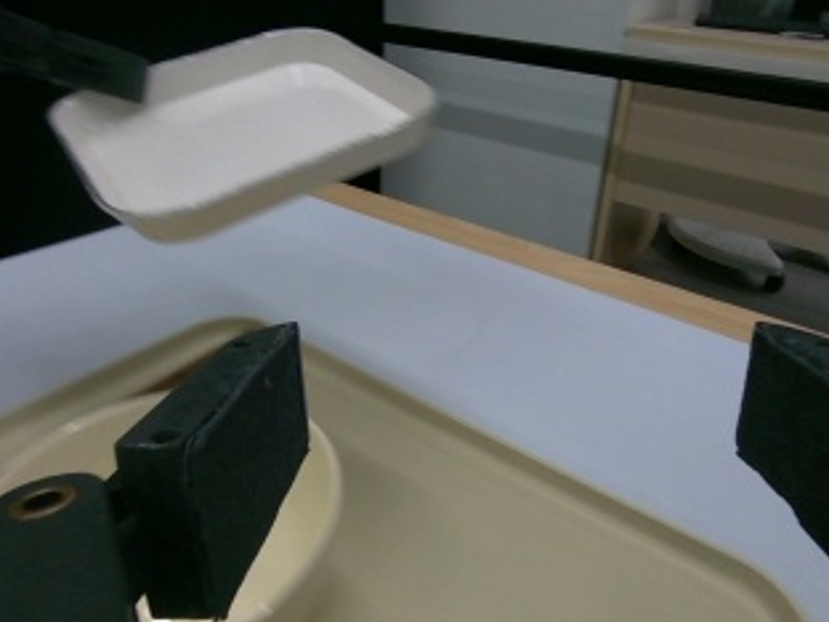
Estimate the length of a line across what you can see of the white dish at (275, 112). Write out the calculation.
Real size ≈ 16.1 cm
Opposite edges: (86, 182), (400, 72)
Size in the image = sqrt((400 - 86)^2 + (182 - 72)^2) = 333 px
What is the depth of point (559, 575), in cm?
25.4
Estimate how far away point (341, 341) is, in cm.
40.1
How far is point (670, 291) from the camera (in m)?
0.533
